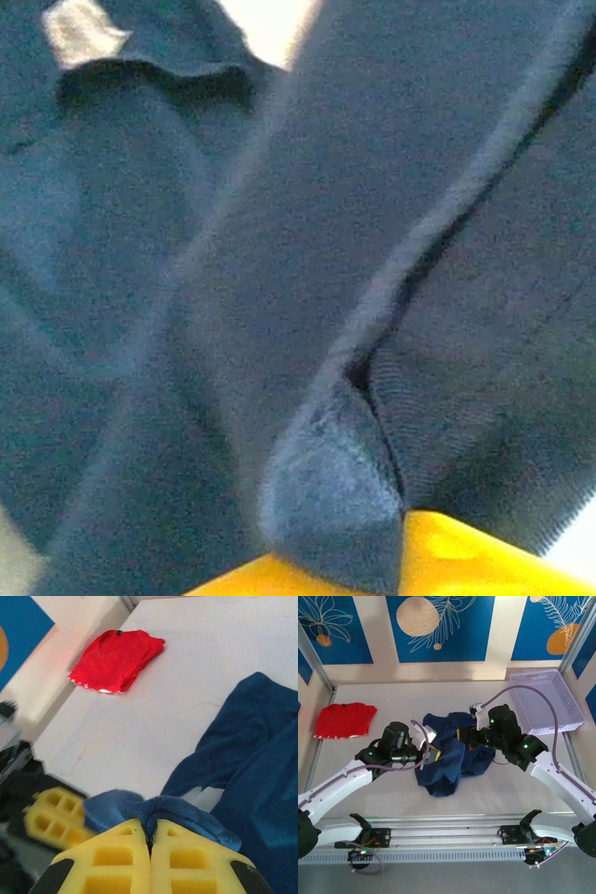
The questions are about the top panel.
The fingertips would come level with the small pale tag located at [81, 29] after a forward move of 31.7 centimeters.
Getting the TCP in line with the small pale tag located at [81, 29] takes 16.3 centimeters left and 3.7 centimeters up.
